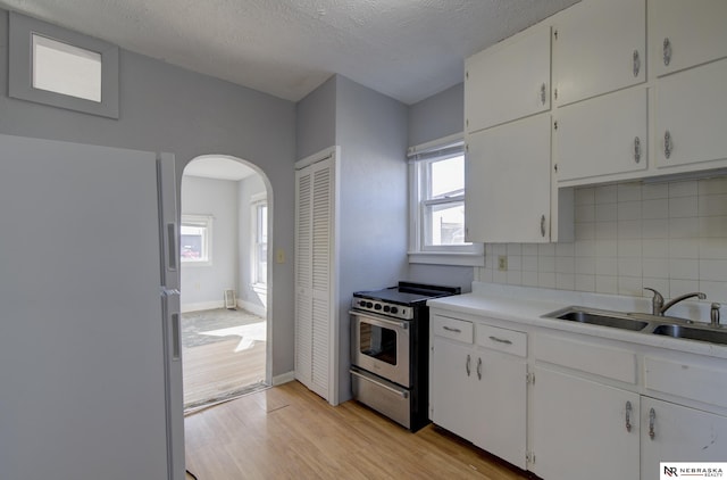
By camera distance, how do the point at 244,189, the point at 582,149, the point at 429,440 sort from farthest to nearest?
the point at 244,189 → the point at 429,440 → the point at 582,149

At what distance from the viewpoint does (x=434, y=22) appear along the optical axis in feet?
6.93

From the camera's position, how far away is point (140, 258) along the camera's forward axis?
1382 mm

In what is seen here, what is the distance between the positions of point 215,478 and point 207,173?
17.5ft

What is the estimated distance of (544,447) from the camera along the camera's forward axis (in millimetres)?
1781

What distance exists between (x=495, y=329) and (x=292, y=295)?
195 centimetres

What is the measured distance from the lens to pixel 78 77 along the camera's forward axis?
2.28 meters

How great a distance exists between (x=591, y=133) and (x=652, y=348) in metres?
1.15

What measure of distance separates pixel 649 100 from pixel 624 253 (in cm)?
87

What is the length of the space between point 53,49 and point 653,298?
3990 millimetres

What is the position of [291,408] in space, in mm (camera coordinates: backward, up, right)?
(-2689, -1365, -584)

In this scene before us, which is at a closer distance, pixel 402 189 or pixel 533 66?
pixel 533 66

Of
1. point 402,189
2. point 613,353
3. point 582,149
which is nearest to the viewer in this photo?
point 613,353

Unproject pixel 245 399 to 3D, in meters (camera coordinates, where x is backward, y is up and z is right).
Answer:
(-2.85, -1.37, -1.01)

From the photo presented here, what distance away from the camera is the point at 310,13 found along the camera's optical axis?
203 cm

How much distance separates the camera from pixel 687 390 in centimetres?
138

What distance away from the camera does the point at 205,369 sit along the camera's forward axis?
3.46m

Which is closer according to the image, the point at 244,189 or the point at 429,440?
the point at 429,440

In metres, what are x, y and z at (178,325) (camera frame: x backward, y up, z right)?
(-1.52, -0.39, -0.84)

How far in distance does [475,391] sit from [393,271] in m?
1.33

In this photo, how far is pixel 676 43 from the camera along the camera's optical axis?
1.60m

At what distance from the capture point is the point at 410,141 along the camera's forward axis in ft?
10.8

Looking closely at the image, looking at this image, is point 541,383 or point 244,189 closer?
point 541,383
